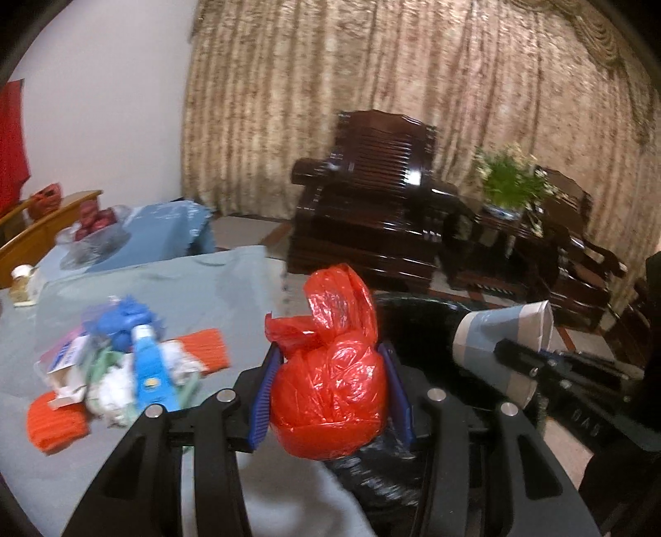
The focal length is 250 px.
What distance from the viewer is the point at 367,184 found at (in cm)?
161.2

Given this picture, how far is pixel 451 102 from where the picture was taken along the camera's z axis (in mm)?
1370

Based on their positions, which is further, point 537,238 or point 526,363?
point 537,238

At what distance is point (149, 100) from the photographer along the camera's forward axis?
1280 mm

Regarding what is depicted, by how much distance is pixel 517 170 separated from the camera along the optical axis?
1.023 metres

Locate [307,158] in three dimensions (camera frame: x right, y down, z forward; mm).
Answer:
(-118, -634, 1202)

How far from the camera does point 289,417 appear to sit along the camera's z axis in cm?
8.0

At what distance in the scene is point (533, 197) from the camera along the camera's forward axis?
1.095 meters

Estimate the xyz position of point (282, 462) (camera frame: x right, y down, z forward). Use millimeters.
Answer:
(-45, 170, 190)

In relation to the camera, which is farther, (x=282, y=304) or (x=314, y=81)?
(x=314, y=81)

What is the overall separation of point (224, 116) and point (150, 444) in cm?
241.0

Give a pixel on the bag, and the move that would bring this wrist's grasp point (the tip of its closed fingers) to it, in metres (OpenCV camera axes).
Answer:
(330,371), offset (0.000, -0.001, -0.042)

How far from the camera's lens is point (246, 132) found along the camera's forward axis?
1.796 metres

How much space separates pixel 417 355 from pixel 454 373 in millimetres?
78

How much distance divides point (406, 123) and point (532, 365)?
70.82 inches

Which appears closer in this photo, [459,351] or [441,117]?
[459,351]

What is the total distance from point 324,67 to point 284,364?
2.124 meters

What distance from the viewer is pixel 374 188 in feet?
5.279
